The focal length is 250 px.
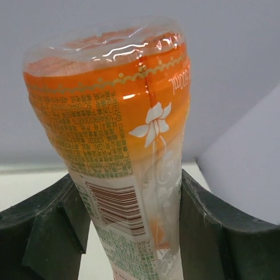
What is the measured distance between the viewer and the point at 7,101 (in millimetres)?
506

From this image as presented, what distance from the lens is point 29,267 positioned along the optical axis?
0.208ft

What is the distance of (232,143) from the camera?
919mm

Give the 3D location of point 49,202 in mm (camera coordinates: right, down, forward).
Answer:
(-32, 22, 89)

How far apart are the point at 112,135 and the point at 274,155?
823mm

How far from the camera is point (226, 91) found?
72.9 cm

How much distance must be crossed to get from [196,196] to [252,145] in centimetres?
83.4

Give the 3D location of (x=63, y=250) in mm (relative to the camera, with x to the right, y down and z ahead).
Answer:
(-27, 39, 88)

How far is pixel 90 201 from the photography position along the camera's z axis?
0.333ft

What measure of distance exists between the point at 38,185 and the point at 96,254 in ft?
0.76

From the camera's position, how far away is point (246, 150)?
0.87m

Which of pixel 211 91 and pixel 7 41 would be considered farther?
pixel 211 91

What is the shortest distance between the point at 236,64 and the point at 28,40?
48.1 cm

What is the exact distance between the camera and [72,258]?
9.9 cm

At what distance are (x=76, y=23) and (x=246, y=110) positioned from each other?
647 millimetres

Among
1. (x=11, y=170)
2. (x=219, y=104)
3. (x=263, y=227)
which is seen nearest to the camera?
(x=263, y=227)

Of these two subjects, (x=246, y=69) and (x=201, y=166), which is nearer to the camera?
(x=246, y=69)

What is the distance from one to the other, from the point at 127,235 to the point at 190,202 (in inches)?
1.28

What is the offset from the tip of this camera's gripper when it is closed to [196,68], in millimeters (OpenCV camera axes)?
(138, -191, 457)

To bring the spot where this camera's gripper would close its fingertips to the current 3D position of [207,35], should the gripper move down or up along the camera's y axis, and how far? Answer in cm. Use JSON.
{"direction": "up", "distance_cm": 23.8}

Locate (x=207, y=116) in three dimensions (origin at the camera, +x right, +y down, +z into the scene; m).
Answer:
(0.219, -0.076, 0.814)

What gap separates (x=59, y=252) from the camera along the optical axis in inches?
3.29

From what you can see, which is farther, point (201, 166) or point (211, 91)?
point (201, 166)

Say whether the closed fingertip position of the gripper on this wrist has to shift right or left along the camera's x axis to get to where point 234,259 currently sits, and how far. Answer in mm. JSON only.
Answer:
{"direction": "right", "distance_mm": 23}

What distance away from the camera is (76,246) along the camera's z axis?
0.342ft

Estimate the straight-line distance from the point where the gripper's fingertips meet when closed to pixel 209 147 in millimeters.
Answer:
900

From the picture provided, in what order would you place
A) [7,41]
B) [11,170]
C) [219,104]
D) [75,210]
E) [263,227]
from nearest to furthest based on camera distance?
[263,227] < [75,210] < [7,41] < [11,170] < [219,104]
